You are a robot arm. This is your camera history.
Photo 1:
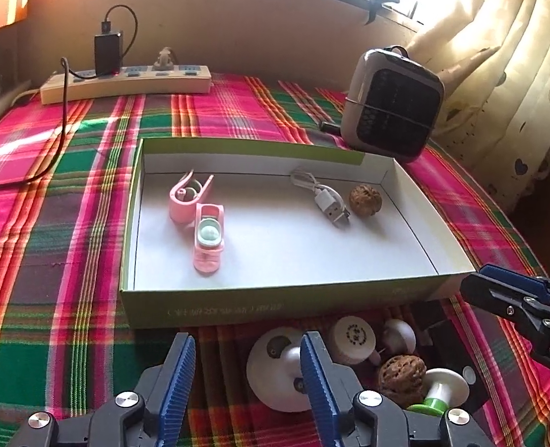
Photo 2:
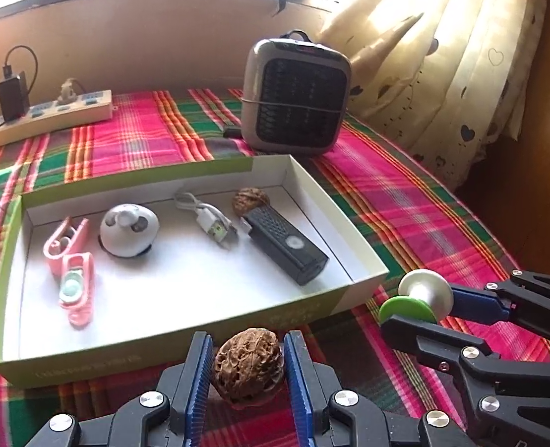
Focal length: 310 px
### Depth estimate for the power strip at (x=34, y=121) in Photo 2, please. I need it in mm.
304 mm

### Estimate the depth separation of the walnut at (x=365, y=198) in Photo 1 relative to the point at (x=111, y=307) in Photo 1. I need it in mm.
102 mm

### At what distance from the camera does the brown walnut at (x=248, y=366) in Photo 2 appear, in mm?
93 mm

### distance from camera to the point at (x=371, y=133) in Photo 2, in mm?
505 mm

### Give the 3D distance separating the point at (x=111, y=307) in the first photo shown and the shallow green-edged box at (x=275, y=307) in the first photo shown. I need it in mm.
92 mm

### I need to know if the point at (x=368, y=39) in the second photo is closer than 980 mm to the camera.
Yes

